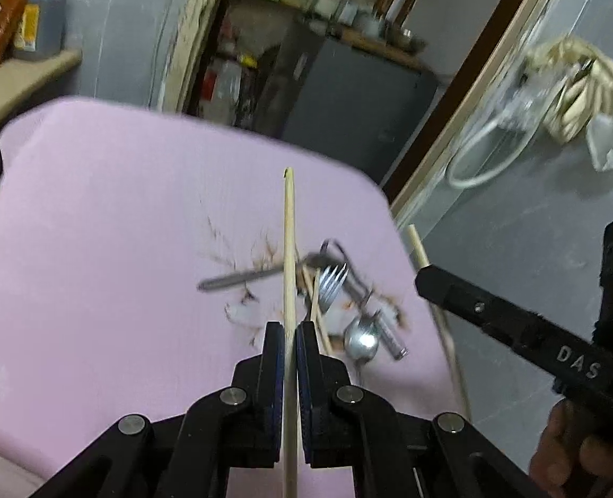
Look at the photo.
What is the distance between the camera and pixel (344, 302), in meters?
0.325 metres
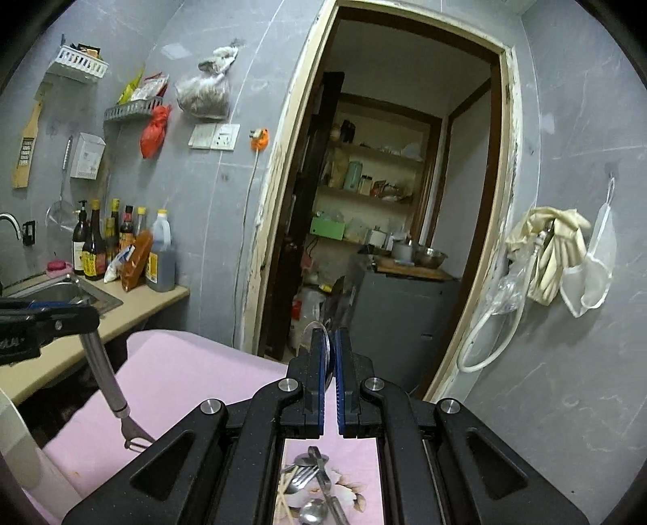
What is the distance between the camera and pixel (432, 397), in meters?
0.797 metres
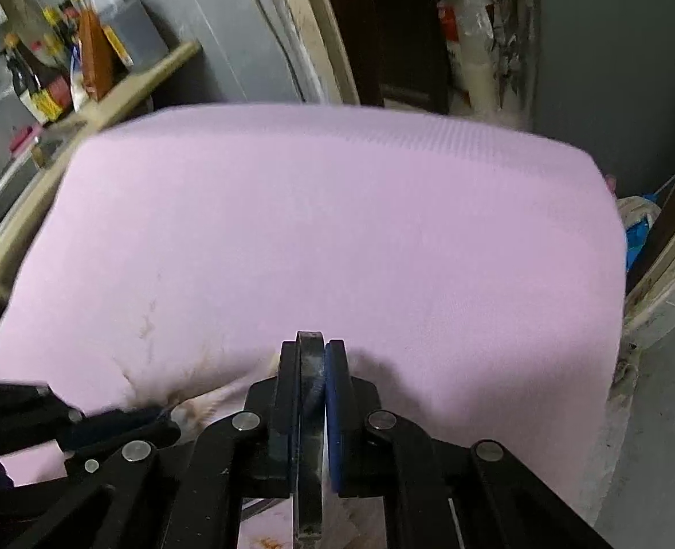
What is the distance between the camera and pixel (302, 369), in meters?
0.112 metres
